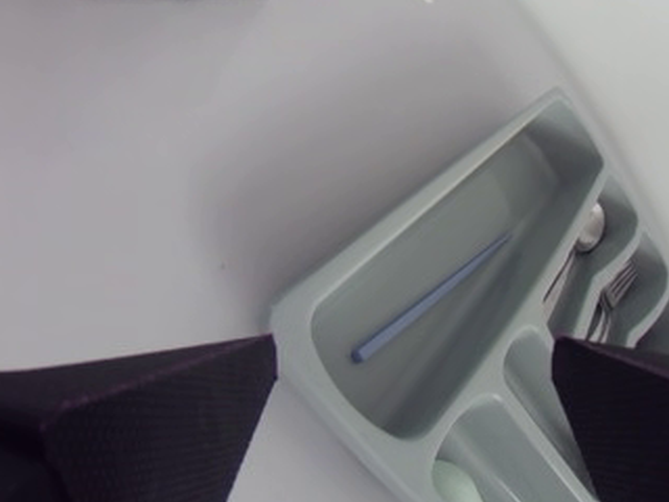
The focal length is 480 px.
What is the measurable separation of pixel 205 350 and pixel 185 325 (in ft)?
0.38

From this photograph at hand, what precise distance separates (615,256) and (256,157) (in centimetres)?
30.4

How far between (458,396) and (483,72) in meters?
0.35

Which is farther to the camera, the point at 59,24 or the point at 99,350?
the point at 59,24

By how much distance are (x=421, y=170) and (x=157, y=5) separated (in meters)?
0.20

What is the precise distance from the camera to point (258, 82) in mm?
264

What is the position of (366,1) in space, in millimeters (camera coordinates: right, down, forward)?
(21, -213, 366)

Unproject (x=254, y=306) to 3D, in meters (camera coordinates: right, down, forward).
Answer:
(-0.037, 0.025, 0.212)

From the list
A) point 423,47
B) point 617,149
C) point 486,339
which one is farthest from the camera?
point 617,149

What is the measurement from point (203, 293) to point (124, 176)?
0.06 m

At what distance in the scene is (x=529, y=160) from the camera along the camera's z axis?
404mm

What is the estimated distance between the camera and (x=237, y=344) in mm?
93

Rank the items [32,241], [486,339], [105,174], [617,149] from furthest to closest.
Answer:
[617,149] → [486,339] → [105,174] → [32,241]

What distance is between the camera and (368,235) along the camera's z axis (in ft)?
0.69

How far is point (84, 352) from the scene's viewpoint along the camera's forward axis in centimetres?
16.4

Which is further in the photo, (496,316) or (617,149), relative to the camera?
(617,149)

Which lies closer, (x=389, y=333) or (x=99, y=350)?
(x=99, y=350)

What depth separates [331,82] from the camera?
0.30 metres

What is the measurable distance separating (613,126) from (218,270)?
63.6 centimetres

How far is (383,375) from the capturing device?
231 mm

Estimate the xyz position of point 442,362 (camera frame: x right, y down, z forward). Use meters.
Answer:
(0.055, 0.059, 0.240)

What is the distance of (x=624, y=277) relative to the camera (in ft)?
1.30

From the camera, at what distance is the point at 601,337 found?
1.133 feet
